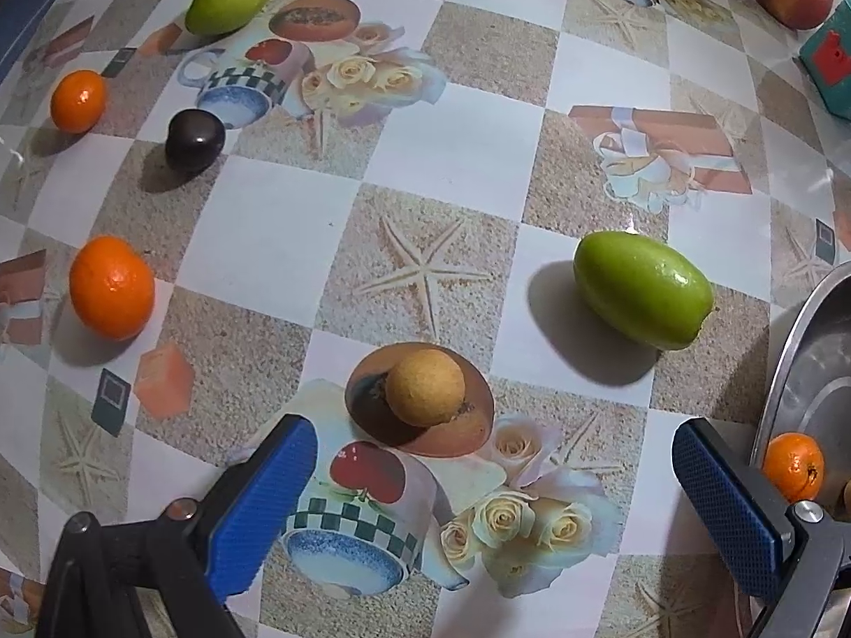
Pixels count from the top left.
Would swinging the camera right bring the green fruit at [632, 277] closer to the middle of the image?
yes
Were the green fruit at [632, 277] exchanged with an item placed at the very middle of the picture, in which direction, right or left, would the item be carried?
right
